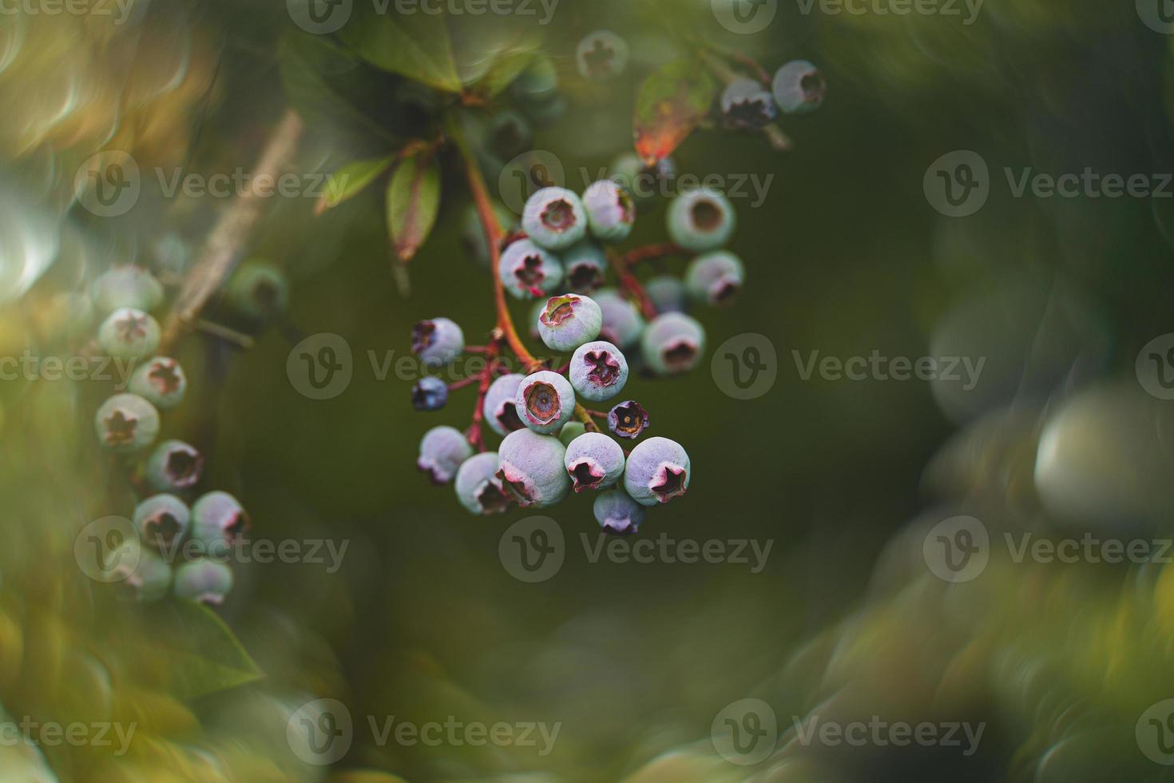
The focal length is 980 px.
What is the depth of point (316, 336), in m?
0.245
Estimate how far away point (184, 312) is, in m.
0.195
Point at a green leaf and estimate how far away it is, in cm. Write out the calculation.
Pixel: (406, 47)
Edges: (345, 25), (456, 65)
Span in pixels = sqrt((456 - 345)**2 + (65 - 25)**2) = 118 px
True span ~ 2.1 cm
Distance from the camera = focal length * true span / span in pixels = 980 * 2.1 / 118 = 17.4 cm
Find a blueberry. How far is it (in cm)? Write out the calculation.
Pixel: (533, 468)
Edges: (511, 432), (553, 504)
Span in pixels = sqrt((553 - 511)**2 + (504 - 432)**2) = 83 px
True span ~ 1.2 cm
Distance from the camera = focal length * true span / span in pixels = 980 * 1.2 / 83 = 14.2 cm
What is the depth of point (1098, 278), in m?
0.203
